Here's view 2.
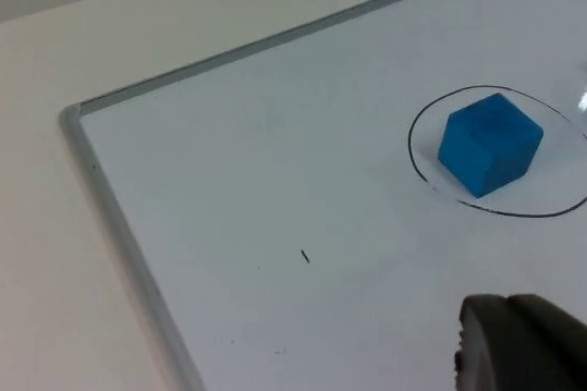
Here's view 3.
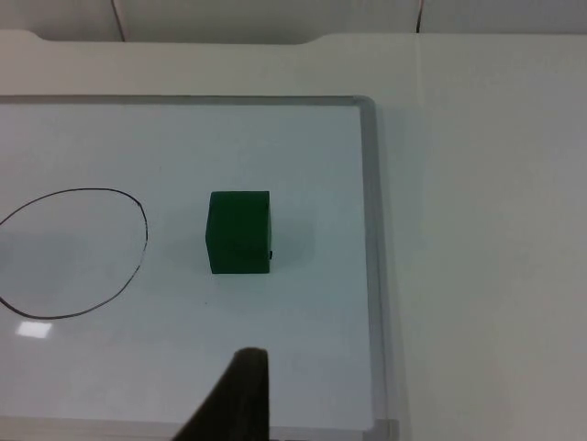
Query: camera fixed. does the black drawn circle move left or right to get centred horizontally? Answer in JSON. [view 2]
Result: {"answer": "left"}
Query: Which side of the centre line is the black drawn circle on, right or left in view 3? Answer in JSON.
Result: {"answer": "left"}
